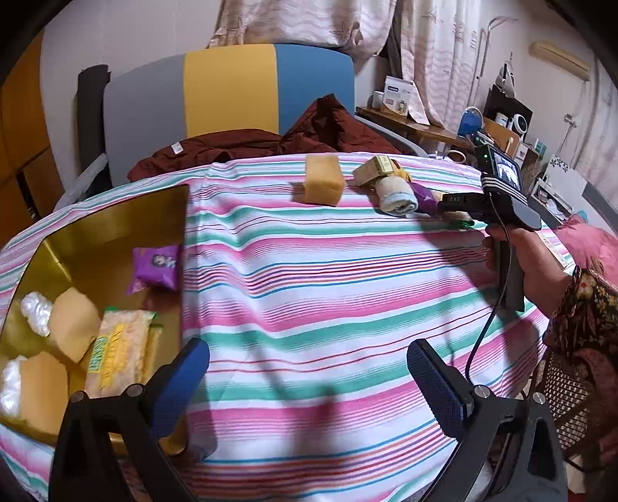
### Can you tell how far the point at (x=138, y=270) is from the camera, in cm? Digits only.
17.9

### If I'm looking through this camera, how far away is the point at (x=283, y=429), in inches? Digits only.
5.2

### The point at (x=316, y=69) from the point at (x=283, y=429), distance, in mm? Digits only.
1149

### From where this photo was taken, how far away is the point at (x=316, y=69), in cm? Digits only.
74.7

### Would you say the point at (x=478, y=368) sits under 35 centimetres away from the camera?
Yes

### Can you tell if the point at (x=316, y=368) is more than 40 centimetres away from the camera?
No

